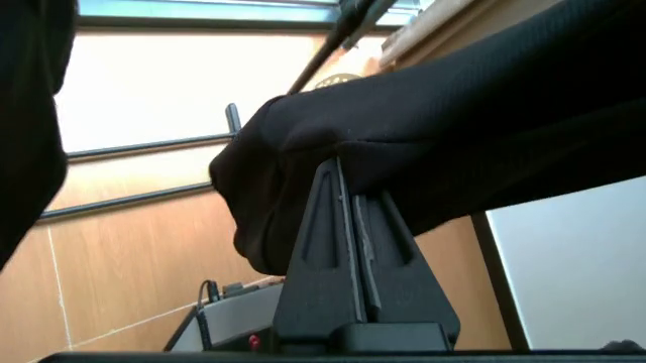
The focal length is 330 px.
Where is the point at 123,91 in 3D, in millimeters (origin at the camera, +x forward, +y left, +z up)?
(1093, 658, 299)

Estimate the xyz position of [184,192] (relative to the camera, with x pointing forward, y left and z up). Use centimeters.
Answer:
(110.1, 45.7, -3.8)

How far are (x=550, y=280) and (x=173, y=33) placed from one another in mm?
1758

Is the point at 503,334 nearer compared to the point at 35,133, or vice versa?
the point at 35,133

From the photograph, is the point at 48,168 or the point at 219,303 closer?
the point at 48,168

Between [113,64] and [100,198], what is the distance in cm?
45.9

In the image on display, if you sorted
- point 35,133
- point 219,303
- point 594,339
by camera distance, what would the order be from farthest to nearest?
point 594,339 > point 219,303 > point 35,133

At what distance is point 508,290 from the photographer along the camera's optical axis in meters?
1.484

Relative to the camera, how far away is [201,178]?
3.722 ft

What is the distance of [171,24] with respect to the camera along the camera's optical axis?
47.01 inches

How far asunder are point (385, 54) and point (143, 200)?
118.2cm

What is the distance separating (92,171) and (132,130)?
178mm

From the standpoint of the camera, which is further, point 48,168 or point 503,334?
point 503,334

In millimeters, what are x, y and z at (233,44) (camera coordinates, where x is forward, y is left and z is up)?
(1303, 344, 540)

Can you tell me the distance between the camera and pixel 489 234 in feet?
5.050

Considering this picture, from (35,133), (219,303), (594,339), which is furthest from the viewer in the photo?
(594,339)

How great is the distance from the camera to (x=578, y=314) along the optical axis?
4.095ft

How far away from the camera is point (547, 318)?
1343mm

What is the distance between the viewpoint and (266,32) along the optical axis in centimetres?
138.0

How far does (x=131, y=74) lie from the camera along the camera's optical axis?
3.661 ft

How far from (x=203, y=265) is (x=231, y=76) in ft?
2.336

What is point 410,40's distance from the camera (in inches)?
56.14

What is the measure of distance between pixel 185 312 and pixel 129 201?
15.27 inches
